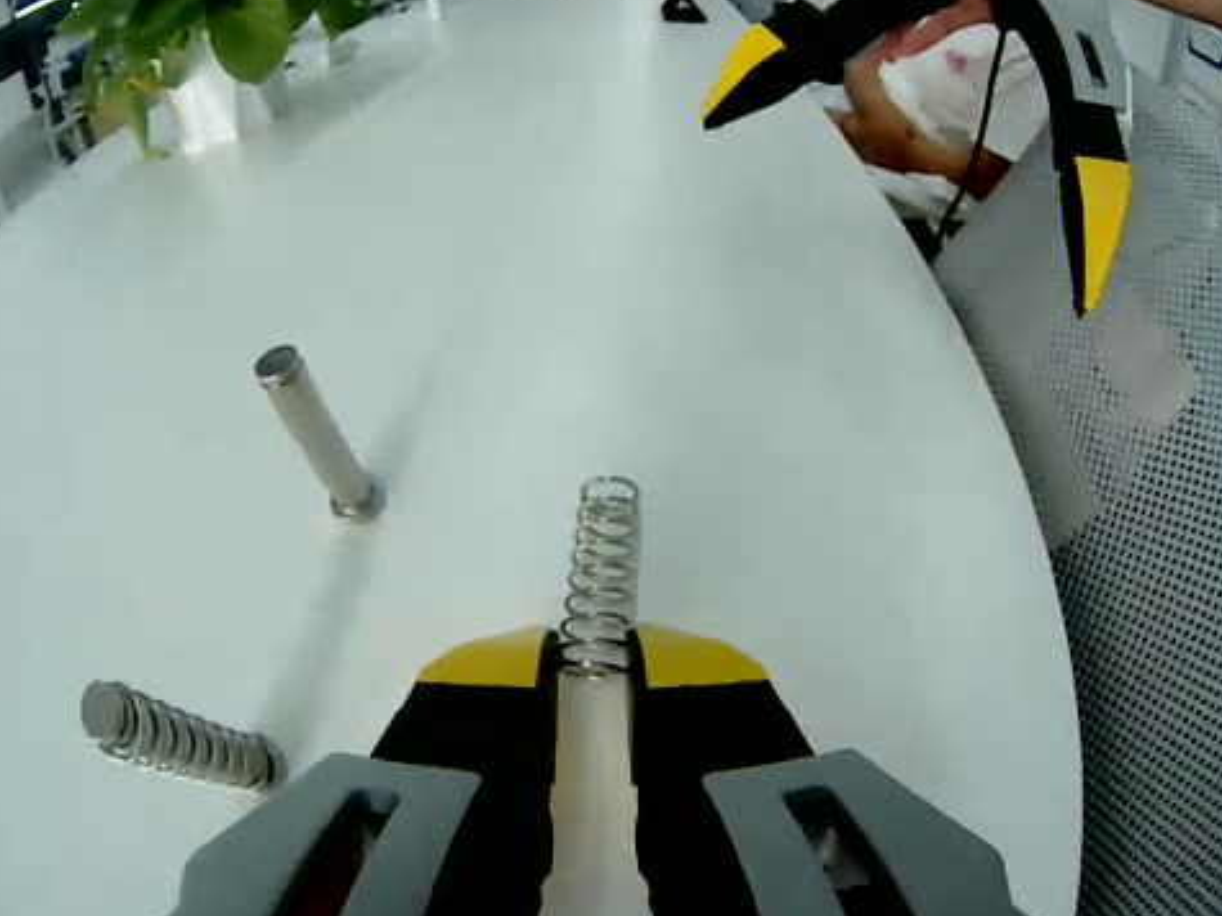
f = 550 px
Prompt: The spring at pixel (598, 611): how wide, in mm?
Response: 16 mm

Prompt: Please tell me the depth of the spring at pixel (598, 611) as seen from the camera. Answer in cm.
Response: 12.2 cm

